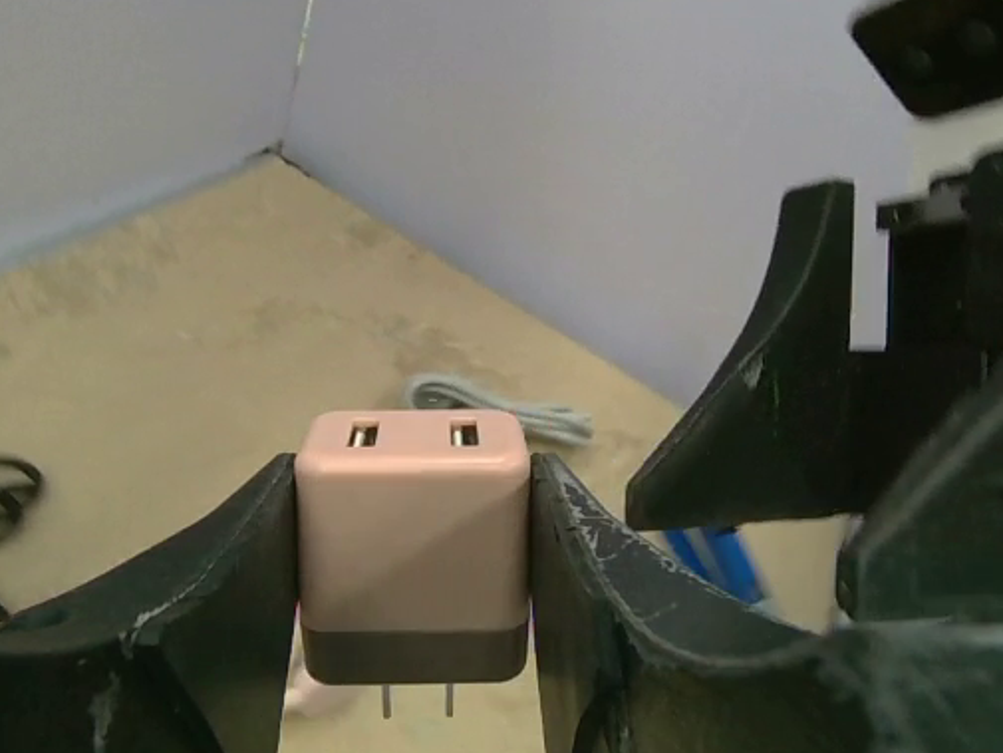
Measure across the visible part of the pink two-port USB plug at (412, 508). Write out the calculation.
Real span ≈ 4.8 cm
Endpoints: (412, 410), (412, 682)
Apparent span = 682 - 410 = 272 px
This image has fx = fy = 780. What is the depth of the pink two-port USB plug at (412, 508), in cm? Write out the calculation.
Distance = focal length * real span / apparent span = 780 * 4.8 / 272 = 13.8 cm
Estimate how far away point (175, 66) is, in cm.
71.6
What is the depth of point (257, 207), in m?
0.80
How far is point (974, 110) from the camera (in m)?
0.22
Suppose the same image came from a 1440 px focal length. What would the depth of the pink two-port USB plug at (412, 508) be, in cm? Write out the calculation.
Distance = focal length * real span / apparent span = 1440 * 4.8 / 272 = 25.4 cm
